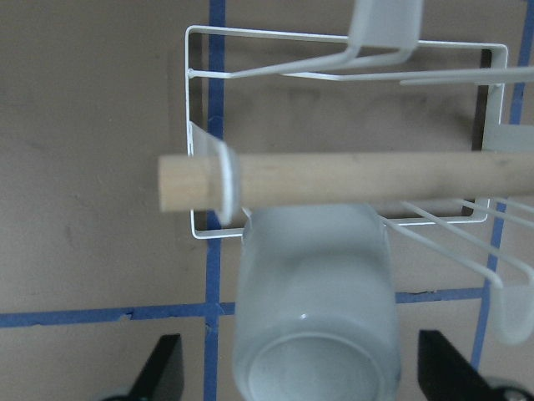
Determine the lateral and vertical displacement of the end effector required to align it with the wooden dowel at pixel (350,178) in the tool frame.
Right by 0.3 inches / up by 2.8 inches.
What do the fingertips have to move, sideways, up/down and forward/back, to reach the cup at pixel (313,284)?
Right by 0.1 inches / up by 1.3 inches / back by 1.1 inches.
How far from the camera would you say the wooden dowel at pixel (350,178) is?
Around 3.7 inches.
